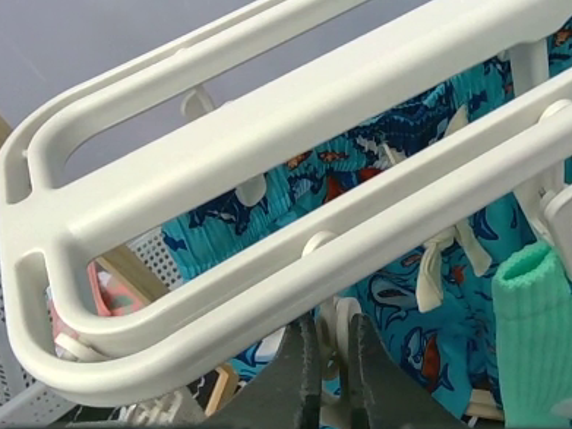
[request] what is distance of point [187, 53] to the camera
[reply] 20.8 cm
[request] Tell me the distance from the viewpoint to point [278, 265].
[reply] 13.8 cm
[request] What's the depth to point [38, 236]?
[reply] 15.6 cm
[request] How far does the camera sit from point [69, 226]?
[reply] 15.8 cm
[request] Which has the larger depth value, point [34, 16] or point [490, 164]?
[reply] Point [34, 16]
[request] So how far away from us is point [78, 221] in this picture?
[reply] 15.9 cm
